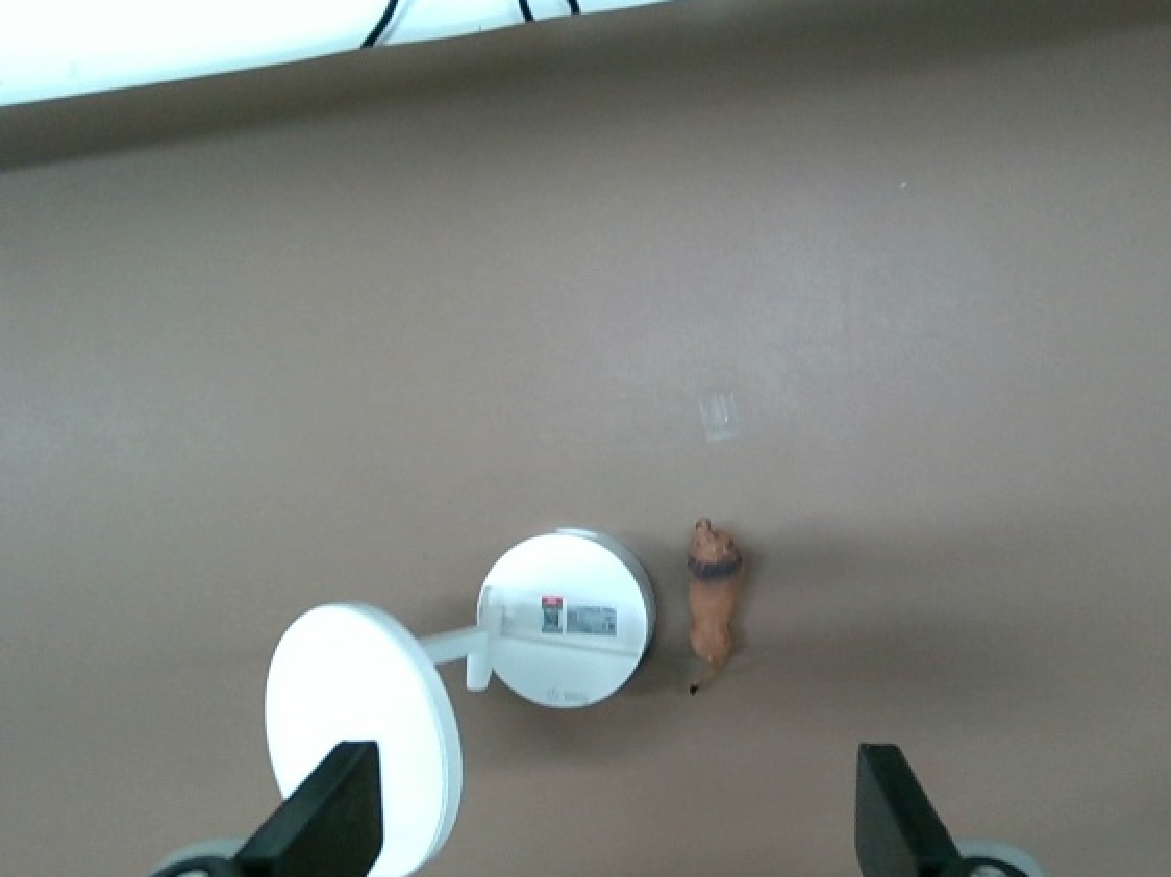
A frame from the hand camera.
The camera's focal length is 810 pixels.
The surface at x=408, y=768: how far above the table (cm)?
around 24.9cm
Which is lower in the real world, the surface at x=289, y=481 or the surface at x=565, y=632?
the surface at x=289, y=481
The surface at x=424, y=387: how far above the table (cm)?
around 0.0cm
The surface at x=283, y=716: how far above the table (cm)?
around 22.1cm
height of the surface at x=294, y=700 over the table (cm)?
around 22.4cm
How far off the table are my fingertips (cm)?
around 39.3cm
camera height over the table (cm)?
around 55.1cm
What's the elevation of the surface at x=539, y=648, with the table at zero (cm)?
around 3.0cm
